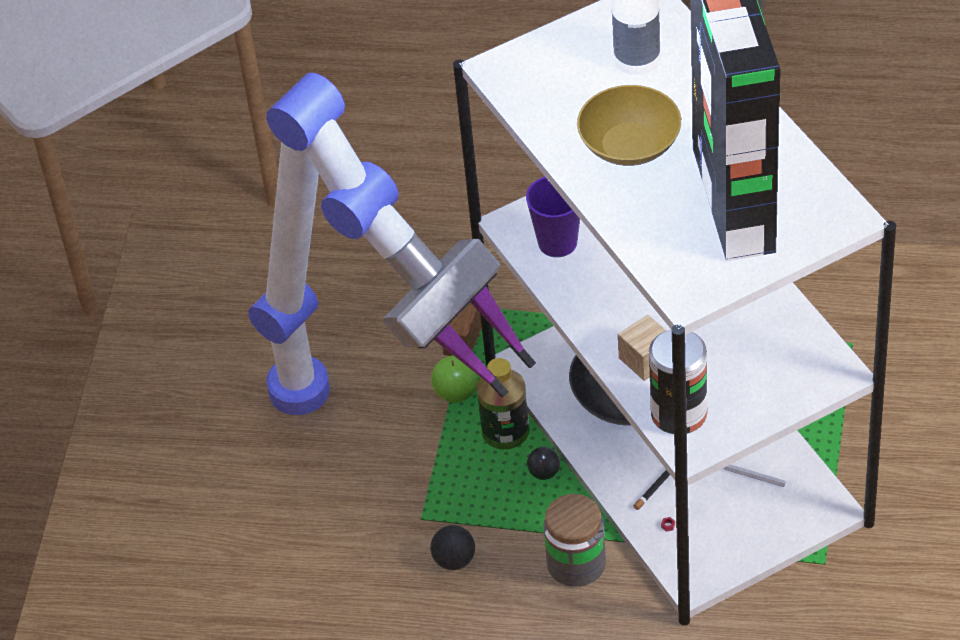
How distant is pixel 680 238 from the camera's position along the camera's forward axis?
116.13 inches

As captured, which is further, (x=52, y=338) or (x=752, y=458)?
(x=52, y=338)

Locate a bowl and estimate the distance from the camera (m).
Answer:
(629,124), 3.061 m

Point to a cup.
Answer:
(552, 219)

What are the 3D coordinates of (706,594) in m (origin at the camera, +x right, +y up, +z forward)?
(0.279, -0.339, 3.301)

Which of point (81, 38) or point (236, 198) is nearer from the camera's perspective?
point (81, 38)

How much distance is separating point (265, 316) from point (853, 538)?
0.80 meters

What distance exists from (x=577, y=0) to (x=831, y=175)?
78.71 inches

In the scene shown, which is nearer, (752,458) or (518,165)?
(752,458)

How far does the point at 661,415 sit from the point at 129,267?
3.175 feet

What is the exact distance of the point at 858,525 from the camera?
132.27 inches

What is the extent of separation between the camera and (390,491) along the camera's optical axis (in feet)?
11.35

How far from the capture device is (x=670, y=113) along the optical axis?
9.963 feet

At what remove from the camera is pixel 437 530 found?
3.41 metres

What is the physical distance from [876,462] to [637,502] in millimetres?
315

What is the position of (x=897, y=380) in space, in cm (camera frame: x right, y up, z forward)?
(54.9, -8.0, 351.6)

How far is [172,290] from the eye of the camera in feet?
12.16

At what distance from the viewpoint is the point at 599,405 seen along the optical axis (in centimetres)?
349.4

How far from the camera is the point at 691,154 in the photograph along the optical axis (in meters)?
3.03
